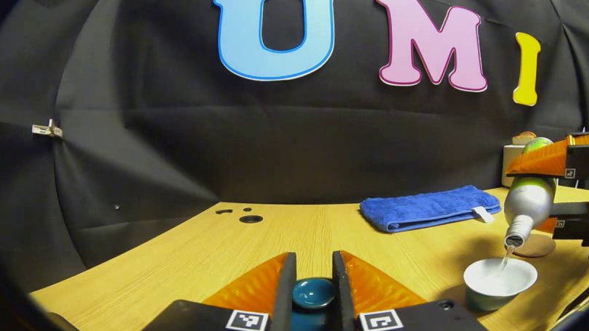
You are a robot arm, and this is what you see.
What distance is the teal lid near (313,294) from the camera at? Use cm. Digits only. 10.8
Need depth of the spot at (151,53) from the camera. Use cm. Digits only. 48.4
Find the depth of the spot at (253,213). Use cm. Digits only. 55.4
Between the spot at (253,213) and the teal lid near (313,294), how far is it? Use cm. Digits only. 46.2
